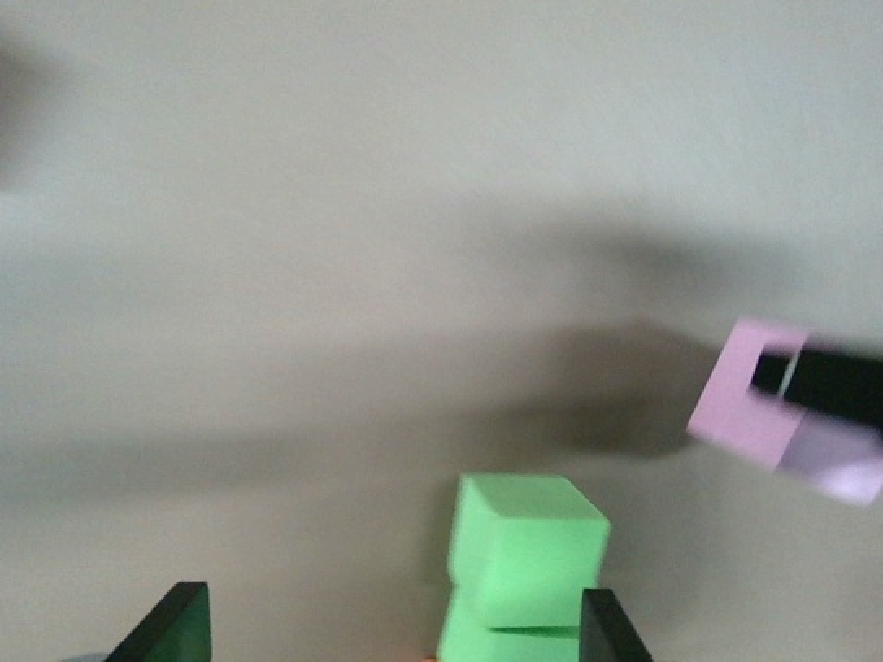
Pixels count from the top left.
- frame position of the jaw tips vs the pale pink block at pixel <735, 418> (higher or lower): lower
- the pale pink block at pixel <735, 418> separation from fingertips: 8 in
